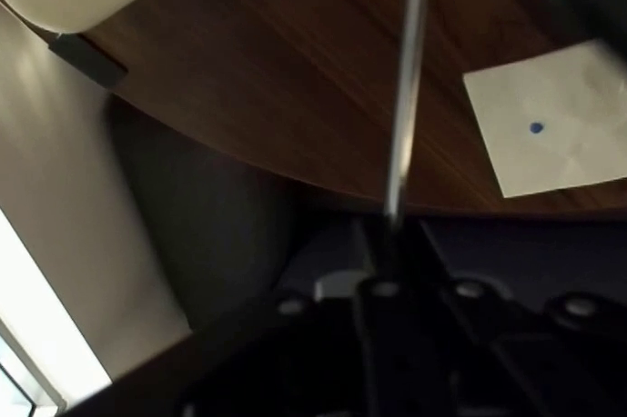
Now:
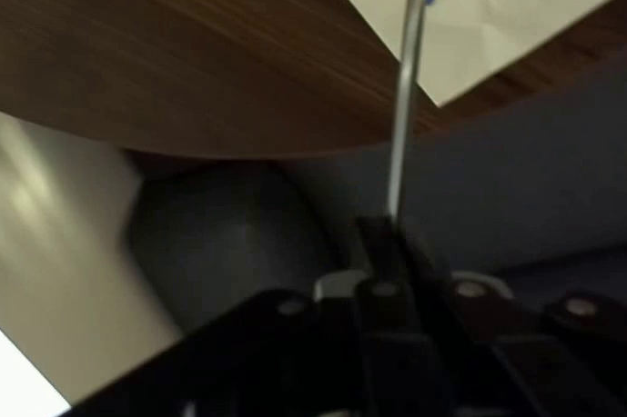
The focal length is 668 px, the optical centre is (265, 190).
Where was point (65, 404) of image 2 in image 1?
[36, 270]
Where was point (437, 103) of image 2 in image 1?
[505, 195]
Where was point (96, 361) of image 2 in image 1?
[66, 231]
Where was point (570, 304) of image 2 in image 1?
on the gripper
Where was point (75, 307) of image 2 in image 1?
[56, 180]
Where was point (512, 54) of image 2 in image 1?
[581, 182]
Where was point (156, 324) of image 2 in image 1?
[118, 200]
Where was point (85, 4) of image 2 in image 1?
[243, 46]
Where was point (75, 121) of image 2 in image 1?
[190, 123]
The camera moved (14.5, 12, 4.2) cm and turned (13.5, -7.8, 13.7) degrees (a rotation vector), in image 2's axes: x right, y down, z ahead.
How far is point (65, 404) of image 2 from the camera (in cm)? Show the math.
Match in image 1: (36, 270)
Lens distortion: small
With the camera's turn undone = (36, 270) rotated by (-13.5, 7.8, -13.7) degrees = (167, 475)
Shift in x = 167 - 65 = 102 px
Pixels from centre = 167 - 265 = -98 px
Depth = (focal length × move right - pixels from centre × move ahead) / shift = (668 × 14.5 - (-98) × 4.2) / 102 = (9686 - (-411.6)) / 102 = 10097.6 / 102 = 99.0 cm
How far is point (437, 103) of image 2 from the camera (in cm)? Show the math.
Match in image 1: (505, 195)
Lens distortion: small
With the camera's turn undone = (505, 195) rotated by (-13.5, 7.8, -13.7) degrees = (633, 285)
Shift in x = 633 - 437 = 196 px
Pixels from centre = 633 - 265 = 368 px
Depth = (focal length × move right - pixels from centre × move ahead) / shift = (668 × 14.5 - 368 × 4.2) / 196 = (9686 - 1545.6) / 196 = 8140.4 / 196 = 41.5 cm
